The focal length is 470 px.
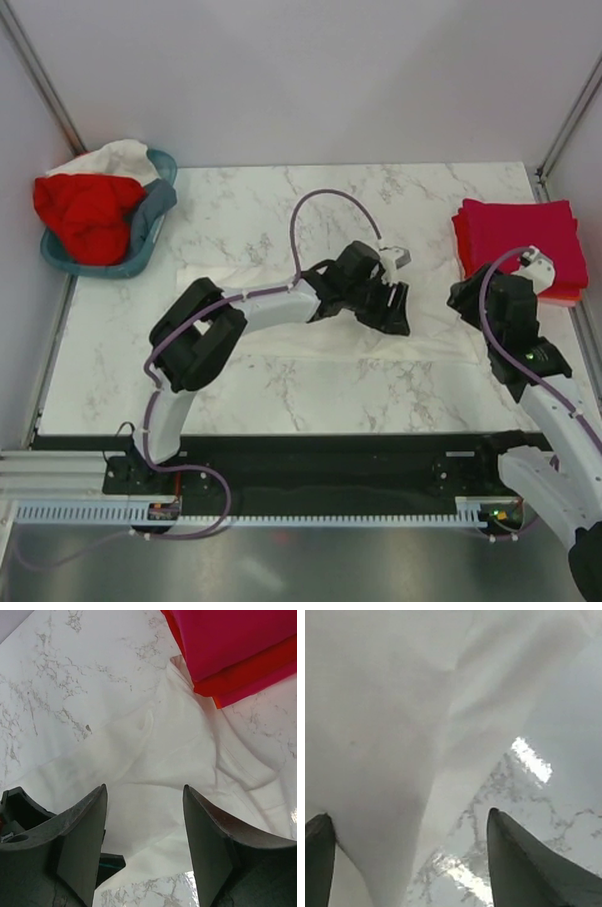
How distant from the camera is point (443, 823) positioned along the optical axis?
0.217 m

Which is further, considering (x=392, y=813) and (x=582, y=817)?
(x=582, y=817)

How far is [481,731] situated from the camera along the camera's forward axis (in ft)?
0.743

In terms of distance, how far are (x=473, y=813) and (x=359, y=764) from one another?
0.070 m

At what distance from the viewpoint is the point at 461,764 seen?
22.0 cm

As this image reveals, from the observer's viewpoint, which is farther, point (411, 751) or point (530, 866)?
point (411, 751)

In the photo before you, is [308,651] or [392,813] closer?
[308,651]

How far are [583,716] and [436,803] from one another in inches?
4.33

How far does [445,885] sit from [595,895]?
147 millimetres

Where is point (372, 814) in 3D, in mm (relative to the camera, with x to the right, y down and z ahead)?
(-33, 23, 188)

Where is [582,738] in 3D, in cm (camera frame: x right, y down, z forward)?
(7.3, -1.1, 27.4)

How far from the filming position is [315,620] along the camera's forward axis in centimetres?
17.0

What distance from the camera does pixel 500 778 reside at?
0.779ft

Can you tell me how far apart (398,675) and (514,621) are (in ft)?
0.244

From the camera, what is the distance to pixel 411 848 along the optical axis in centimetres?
20.1

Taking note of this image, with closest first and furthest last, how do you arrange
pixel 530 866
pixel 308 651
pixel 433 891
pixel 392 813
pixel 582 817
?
pixel 530 866, pixel 308 651, pixel 392 813, pixel 433 891, pixel 582 817

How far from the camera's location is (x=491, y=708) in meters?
0.229

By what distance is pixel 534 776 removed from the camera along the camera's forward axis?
0.828 feet

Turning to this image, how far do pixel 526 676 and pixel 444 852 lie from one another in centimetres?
9.7

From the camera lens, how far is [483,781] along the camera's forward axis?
23.0 centimetres

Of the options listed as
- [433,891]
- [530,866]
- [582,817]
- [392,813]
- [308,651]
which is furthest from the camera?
[582,817]

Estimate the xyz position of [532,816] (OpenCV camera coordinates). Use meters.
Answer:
(0.041, 0.031, 0.254)
